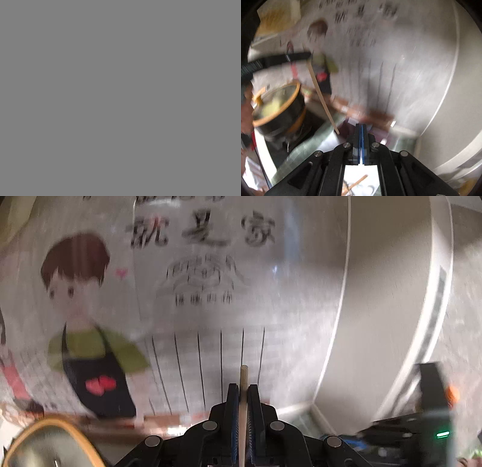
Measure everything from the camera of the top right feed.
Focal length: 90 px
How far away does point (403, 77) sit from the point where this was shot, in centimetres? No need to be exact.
25 centimetres

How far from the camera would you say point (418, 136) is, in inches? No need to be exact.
13 inches

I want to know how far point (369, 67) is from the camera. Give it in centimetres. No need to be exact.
29 centimetres

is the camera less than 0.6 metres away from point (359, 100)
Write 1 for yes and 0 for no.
1

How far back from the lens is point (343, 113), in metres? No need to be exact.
0.49 metres

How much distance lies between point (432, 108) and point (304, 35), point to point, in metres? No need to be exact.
0.69 metres

